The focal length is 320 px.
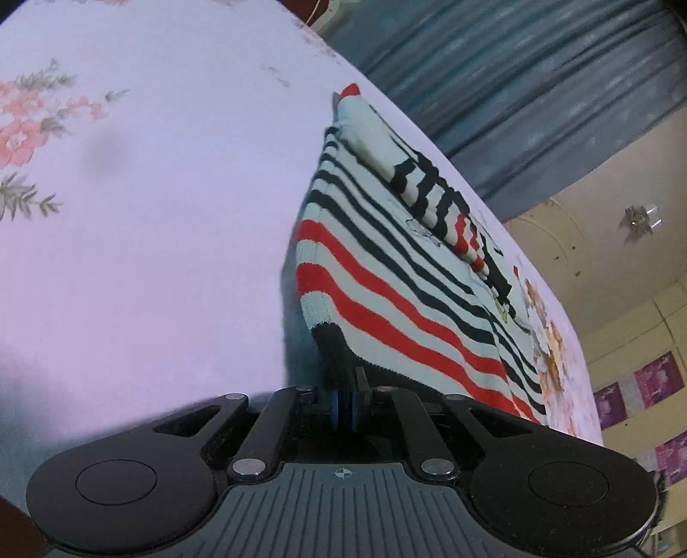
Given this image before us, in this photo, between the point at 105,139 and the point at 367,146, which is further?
the point at 367,146

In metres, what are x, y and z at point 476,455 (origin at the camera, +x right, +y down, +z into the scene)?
(0.032, 0.038, 0.065)

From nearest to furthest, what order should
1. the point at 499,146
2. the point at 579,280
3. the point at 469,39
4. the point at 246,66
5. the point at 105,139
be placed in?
the point at 105,139 < the point at 246,66 < the point at 469,39 < the point at 499,146 < the point at 579,280

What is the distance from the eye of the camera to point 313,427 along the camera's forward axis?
98mm

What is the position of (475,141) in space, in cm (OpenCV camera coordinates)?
(70.0, -81.9, 146.5)

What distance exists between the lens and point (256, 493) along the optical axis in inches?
2.03

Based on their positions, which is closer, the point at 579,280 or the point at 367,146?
the point at 367,146

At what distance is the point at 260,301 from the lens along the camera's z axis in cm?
12.8

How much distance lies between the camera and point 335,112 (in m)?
0.30

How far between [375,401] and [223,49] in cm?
29.8

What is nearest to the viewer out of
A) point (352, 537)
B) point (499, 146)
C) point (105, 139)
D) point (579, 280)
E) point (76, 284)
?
point (352, 537)

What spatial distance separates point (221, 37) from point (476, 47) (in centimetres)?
158.0

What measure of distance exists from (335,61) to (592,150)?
1.73 metres

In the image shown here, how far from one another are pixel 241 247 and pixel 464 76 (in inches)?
67.76

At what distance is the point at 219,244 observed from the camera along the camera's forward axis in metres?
0.12

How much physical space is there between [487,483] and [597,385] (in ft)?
10.47

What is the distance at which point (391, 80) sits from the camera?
4.472ft

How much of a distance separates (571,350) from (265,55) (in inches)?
39.58

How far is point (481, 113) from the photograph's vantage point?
136.9cm

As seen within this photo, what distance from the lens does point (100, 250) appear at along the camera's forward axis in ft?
0.27

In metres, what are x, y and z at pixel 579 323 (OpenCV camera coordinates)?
(2.110, 0.243, 2.307)

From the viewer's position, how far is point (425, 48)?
1212mm
